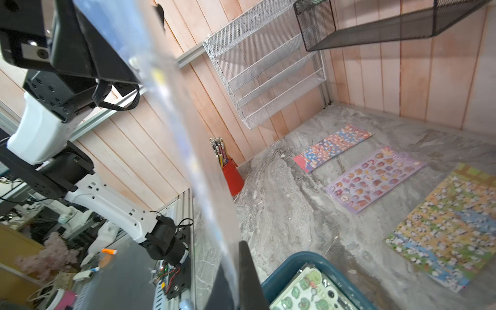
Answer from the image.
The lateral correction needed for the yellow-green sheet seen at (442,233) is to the right.
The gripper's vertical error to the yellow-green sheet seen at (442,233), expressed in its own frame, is 15 cm down.
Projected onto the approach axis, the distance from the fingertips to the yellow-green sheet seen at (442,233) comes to 14 cm.
